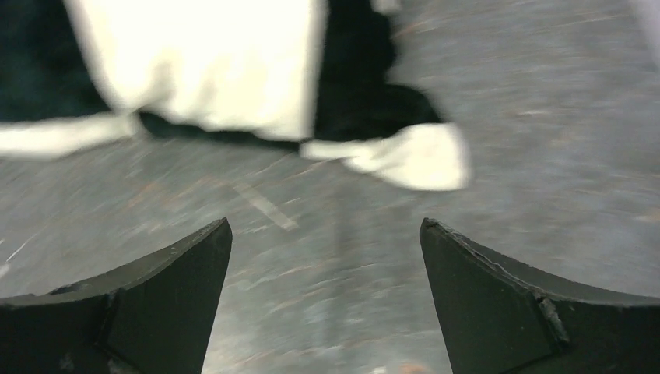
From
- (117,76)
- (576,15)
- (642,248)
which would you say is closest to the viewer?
(117,76)

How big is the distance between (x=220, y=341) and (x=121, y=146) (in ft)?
0.652

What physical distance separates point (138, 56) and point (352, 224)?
0.622ft

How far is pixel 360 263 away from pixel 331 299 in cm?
3.5

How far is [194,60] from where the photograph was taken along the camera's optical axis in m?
0.207

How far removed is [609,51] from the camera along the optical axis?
32.3 cm

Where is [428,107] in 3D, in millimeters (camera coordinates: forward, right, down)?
(267, 80, -64)

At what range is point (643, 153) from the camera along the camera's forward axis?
0.933 ft

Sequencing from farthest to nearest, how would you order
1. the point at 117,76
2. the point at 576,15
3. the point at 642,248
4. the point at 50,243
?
the point at 576,15 > the point at 50,243 > the point at 642,248 > the point at 117,76

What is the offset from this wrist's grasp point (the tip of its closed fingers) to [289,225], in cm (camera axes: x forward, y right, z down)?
(12.6, -3.0, 1.4)

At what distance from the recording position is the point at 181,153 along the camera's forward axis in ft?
0.996

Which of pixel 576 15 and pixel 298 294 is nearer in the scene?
pixel 298 294

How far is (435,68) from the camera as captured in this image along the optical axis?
0.324 metres

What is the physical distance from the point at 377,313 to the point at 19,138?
1.072 feet

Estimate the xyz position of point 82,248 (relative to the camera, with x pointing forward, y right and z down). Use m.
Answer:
(0.276, -0.204, 0.050)

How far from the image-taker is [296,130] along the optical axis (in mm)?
241

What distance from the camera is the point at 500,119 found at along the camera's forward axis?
30.2 centimetres

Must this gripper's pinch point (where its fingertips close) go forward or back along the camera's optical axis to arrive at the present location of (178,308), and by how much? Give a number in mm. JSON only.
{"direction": "back", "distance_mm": 51}

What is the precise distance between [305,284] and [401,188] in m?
0.111

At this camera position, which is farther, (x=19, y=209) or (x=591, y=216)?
(x=19, y=209)

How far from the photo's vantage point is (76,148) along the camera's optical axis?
11.84 inches

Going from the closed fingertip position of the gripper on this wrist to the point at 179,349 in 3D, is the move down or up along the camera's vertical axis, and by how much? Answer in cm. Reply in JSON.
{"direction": "down", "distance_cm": 3.1}

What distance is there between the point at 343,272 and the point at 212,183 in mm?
136

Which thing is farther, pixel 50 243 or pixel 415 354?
pixel 50 243

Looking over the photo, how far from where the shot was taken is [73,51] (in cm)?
21.0

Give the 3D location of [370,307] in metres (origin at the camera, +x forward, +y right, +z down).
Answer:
(0.251, 0.031, 0.089)

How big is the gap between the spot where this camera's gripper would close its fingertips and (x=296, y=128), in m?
0.110
